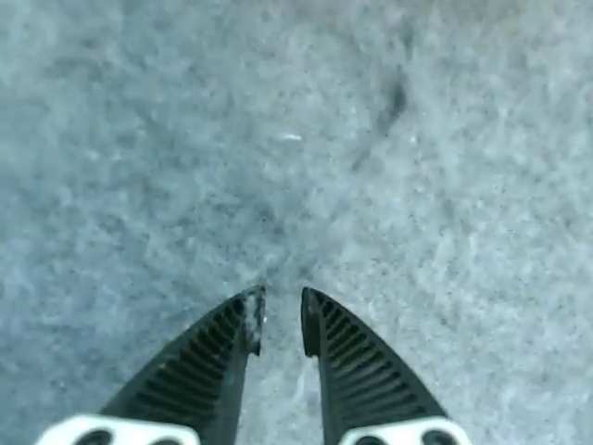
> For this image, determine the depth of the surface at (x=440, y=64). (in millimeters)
about 146 millimeters
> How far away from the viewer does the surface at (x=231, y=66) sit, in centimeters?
about 13.3 centimeters
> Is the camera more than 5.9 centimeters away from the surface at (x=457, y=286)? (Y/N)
Y
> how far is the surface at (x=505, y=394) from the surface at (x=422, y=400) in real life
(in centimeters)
about 7.8 centimeters
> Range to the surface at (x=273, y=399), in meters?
about 0.130 meters
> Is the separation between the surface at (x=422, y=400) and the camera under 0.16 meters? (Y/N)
Y
